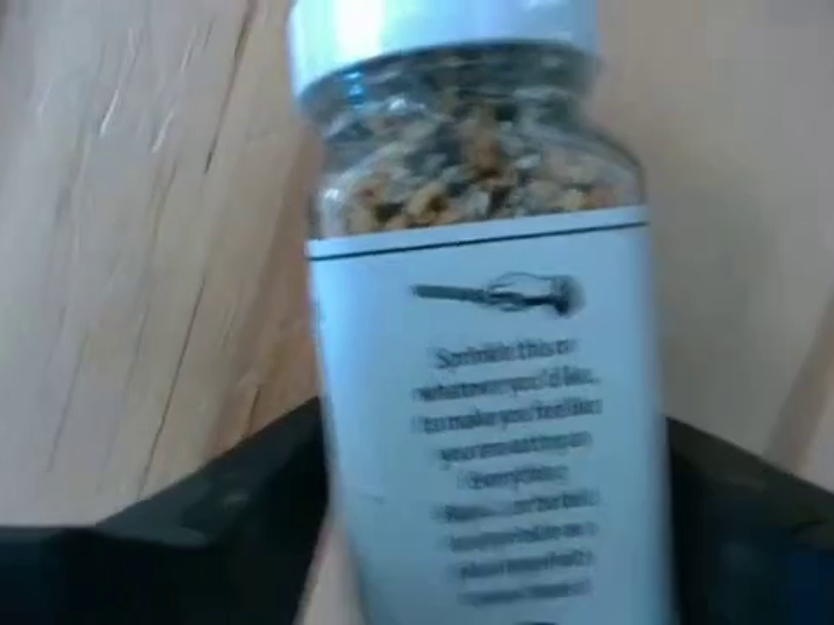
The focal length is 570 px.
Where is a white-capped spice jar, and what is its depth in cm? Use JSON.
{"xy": [480, 242], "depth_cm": 6.8}
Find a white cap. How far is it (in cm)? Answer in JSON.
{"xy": [344, 32], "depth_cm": 7.1}
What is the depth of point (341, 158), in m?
0.075
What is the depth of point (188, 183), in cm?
10.8
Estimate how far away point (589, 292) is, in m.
0.069
